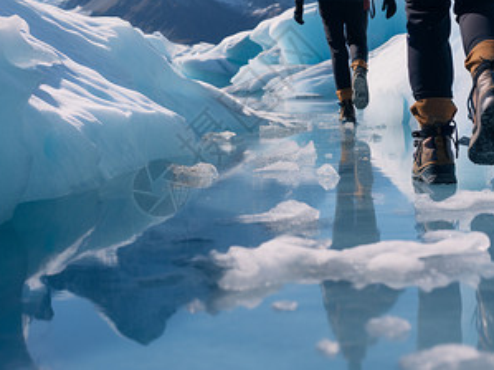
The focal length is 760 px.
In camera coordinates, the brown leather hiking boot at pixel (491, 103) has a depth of 1.85 metres.
